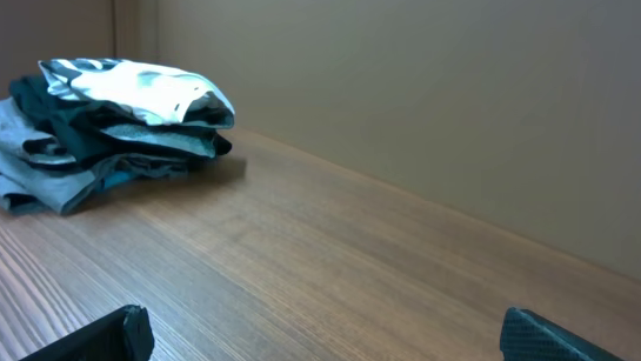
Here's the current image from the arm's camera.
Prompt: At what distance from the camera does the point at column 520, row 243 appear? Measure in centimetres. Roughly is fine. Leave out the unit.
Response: 55

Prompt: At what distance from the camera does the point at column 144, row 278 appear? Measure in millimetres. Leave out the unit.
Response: 379

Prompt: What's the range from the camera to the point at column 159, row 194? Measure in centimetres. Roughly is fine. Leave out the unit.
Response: 54

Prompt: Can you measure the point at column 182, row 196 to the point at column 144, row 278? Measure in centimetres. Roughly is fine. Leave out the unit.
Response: 18

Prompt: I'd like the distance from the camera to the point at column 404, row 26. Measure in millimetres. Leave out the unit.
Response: 609

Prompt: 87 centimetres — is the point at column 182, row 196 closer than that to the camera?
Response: Yep

